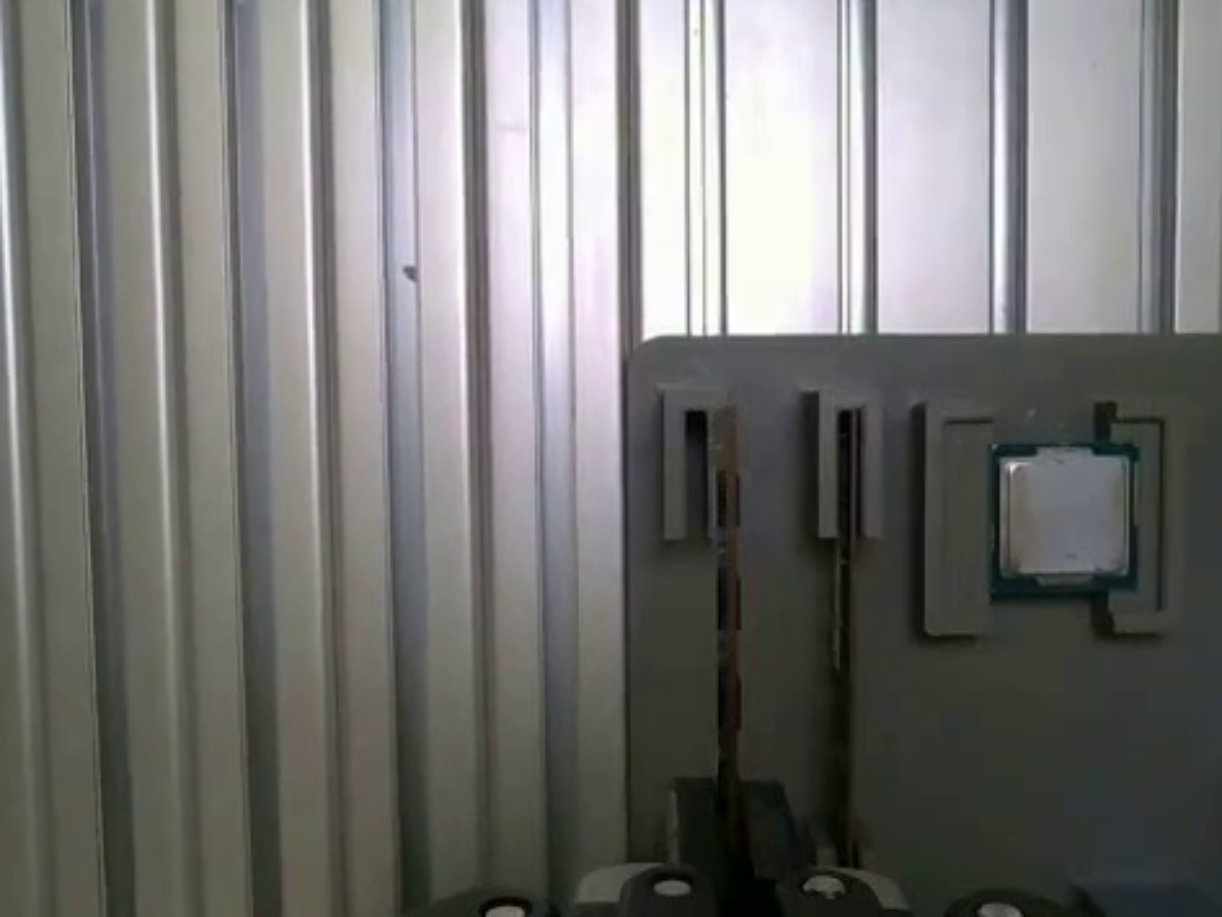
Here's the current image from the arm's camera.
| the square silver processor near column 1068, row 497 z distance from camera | 0.25m |
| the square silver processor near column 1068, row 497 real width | 0.03m |
